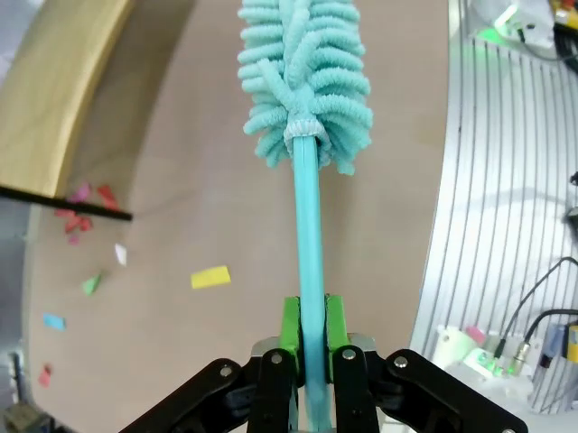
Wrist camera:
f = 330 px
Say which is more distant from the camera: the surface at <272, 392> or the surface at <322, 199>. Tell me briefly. I think the surface at <322, 199>.
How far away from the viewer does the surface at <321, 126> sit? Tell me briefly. I'd say 12.3 cm.
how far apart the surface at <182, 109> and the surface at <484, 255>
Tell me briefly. Somewhere around 54.6 cm.
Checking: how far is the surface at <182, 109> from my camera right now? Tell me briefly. Estimated at 43.0 cm.
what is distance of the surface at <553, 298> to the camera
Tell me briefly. It's 48.2 cm away.
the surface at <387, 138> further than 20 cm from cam yes
